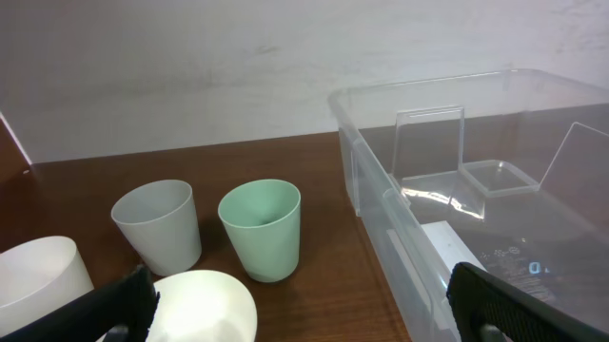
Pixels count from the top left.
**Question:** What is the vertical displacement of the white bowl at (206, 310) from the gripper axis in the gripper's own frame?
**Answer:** down: 15.6 centimeters

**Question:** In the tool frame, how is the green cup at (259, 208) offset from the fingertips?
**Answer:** left: 5.0 centimeters, down: 11.1 centimeters, forward: 21.3 centimeters

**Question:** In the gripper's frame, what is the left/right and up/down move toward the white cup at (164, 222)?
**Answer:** left: 13.1 centimeters, down: 9.7 centimeters

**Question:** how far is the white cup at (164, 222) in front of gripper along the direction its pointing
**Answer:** 16.6 centimeters

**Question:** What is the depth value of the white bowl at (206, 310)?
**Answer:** 27.0 centimeters

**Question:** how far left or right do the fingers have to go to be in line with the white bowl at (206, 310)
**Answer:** left: 8.7 centimeters

